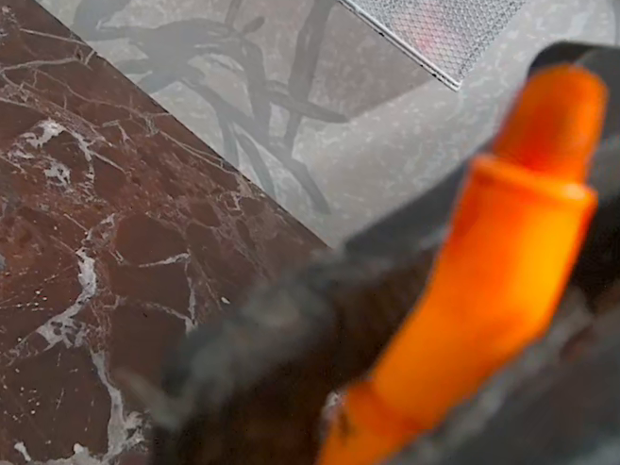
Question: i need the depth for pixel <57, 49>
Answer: around 0.604 meters

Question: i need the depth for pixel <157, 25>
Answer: around 0.717 meters

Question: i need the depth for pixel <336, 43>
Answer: around 0.683 meters

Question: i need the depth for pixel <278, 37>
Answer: around 0.692 meters

